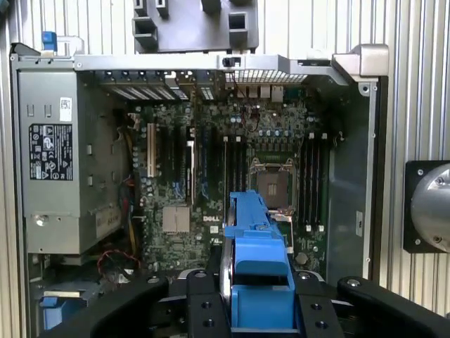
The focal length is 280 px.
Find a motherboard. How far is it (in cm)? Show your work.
Location: (207, 135)
Endpoints: (136, 195), (327, 180)
Size in the image = sqrt((327 - 136)^2 + (195 - 180)^2) = 192 px
Physical size: about 31.7 cm
Distance from the camera = focal length * physical size / size in the image = 280 * 31.7 / 192 = 46.2 cm
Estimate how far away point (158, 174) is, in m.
0.46
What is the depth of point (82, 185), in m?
0.33
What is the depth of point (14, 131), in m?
0.31
